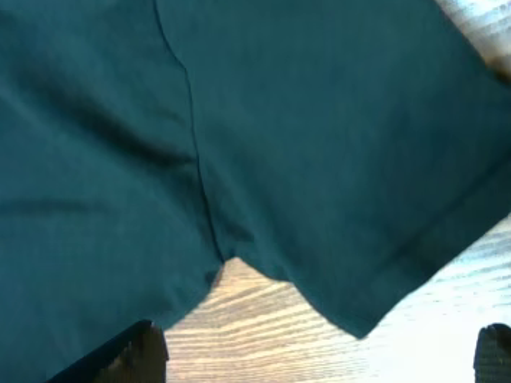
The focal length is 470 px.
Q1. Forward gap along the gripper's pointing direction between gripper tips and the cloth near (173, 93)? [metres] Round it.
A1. 0.13

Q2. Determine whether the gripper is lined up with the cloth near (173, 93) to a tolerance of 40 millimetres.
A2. no

